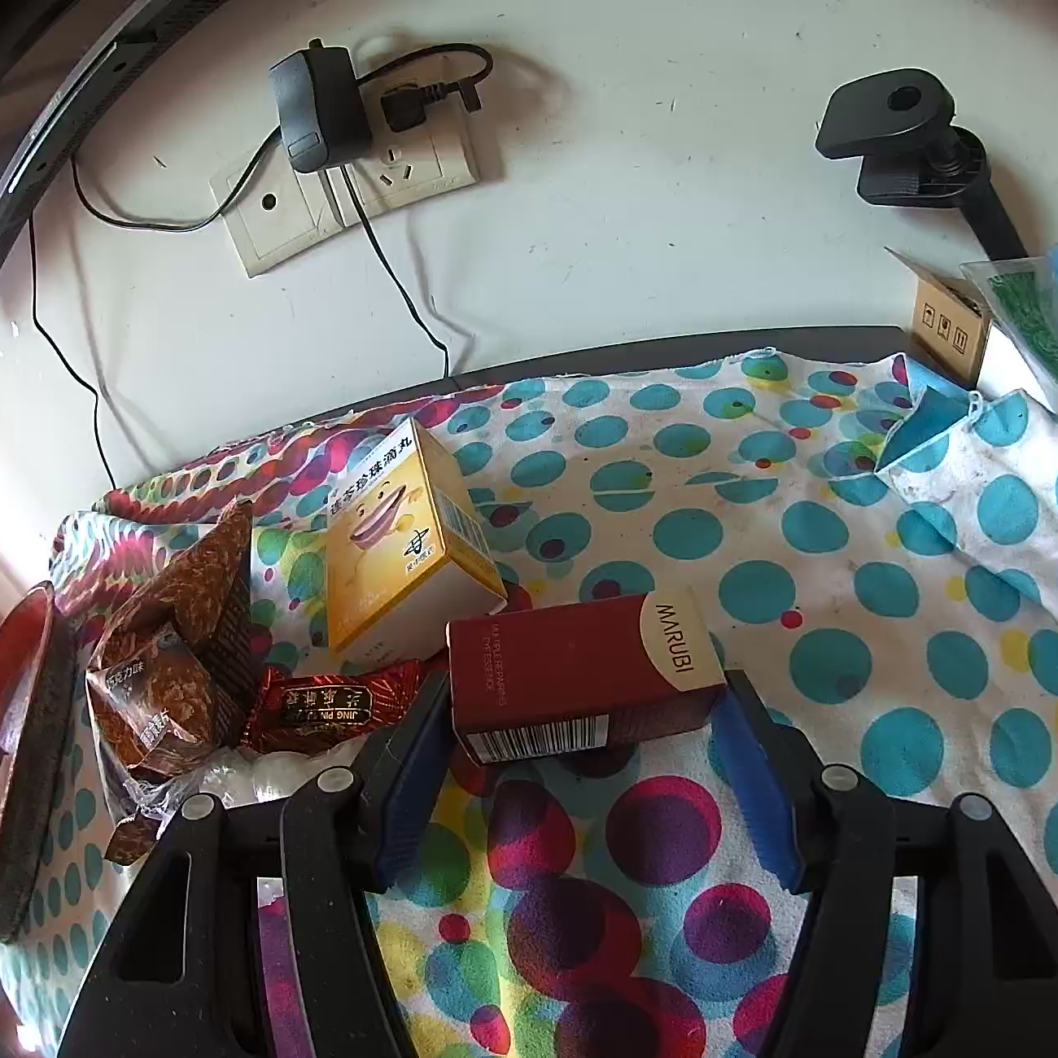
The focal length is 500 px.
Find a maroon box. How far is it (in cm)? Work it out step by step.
Location: (630, 666)
Opposite edges: (452, 695), (716, 655)
Size in pixels = √((716 - 452)² + (695 - 655)²) = 267 px
Real size ≈ 5.7 cm
Depth = focal length × real size / size in pixels = 500 × 5.7 / 267 = 10.7 cm
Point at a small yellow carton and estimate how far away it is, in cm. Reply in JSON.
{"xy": [408, 563], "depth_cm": 13.4}
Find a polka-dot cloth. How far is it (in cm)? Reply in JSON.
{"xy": [589, 902], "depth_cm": 9.7}
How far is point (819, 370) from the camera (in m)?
0.225
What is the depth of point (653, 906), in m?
0.095
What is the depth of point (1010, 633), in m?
0.114
